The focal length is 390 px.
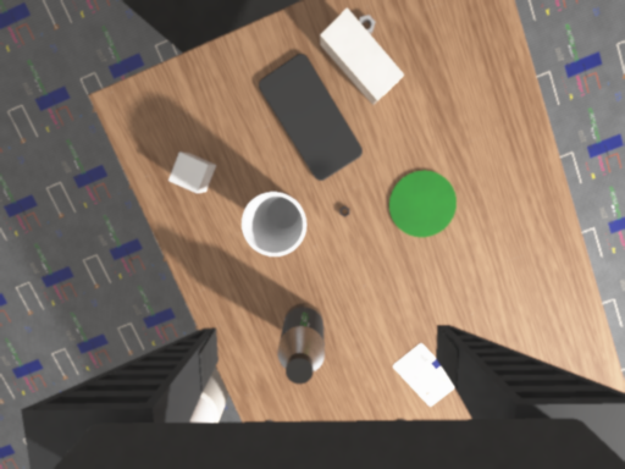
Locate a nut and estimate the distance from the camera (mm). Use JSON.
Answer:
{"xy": [370, 21], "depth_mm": 472}

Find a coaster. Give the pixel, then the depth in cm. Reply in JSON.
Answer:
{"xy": [422, 204], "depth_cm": 51.4}

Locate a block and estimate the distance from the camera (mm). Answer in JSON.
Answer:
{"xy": [192, 172], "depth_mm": 477}

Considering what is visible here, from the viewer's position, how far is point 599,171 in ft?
4.703

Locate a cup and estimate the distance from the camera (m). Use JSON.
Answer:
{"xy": [274, 224], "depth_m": 0.521}

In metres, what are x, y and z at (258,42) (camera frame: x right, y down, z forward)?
(-0.069, -0.243, 0.486)

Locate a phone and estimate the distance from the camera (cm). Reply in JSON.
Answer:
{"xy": [310, 117], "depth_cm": 49.3}

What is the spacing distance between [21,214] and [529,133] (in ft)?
5.652

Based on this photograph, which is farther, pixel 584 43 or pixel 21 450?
pixel 21 450

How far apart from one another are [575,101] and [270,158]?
1.392m

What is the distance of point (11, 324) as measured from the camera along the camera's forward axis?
156.8 cm

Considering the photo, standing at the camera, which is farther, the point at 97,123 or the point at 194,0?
the point at 97,123

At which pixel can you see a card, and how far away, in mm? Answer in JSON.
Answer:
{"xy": [424, 374], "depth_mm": 558}

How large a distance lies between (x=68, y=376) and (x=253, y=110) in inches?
64.21

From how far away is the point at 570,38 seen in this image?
1358 mm

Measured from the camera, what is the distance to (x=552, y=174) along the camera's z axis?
509 mm

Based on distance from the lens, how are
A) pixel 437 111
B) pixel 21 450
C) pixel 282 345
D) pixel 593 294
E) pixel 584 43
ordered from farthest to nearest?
1. pixel 21 450
2. pixel 584 43
3. pixel 593 294
4. pixel 437 111
5. pixel 282 345

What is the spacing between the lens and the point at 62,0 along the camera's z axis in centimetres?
136.1

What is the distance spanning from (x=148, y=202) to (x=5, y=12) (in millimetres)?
1424

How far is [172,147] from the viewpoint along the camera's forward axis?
0.510 metres

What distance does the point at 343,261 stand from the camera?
53.2 centimetres

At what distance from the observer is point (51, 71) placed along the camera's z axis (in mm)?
1402

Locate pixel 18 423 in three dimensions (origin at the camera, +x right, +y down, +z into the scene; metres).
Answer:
(-1.251, 0.804, 1.643)
